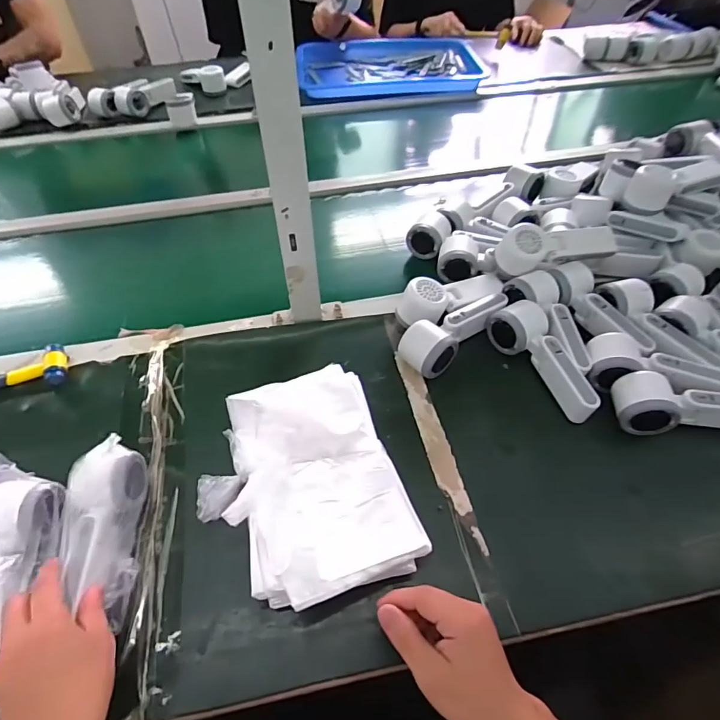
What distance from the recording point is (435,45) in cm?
128.8

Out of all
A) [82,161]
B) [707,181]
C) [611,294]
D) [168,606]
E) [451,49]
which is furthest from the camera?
[82,161]

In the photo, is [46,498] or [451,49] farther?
[451,49]

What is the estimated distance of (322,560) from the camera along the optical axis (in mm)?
394

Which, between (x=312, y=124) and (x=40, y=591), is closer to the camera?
(x=40, y=591)

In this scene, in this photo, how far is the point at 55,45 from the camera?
4.153ft

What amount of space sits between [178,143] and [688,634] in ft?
4.193

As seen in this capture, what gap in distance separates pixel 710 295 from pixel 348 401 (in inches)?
19.64

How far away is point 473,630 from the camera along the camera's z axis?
348 millimetres

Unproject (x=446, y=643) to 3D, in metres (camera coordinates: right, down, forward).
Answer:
(0.065, 0.216, 0.348)

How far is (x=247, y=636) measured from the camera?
402 millimetres

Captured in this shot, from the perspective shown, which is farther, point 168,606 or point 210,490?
point 210,490

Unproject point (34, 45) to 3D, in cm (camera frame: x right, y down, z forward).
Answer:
(-88.3, -85.2, 121.8)

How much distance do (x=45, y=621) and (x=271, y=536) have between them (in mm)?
174

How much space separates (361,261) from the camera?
2.526 ft

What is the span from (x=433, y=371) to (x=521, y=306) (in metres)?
0.148

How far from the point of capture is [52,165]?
60.60 inches

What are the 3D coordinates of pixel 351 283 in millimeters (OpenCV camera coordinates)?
(-16, -131, 783)

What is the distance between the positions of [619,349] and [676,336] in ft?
0.265

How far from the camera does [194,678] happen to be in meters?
0.382

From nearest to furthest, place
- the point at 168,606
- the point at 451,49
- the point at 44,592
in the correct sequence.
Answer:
the point at 44,592
the point at 168,606
the point at 451,49

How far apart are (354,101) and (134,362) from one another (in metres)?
0.871

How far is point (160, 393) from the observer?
0.553 meters
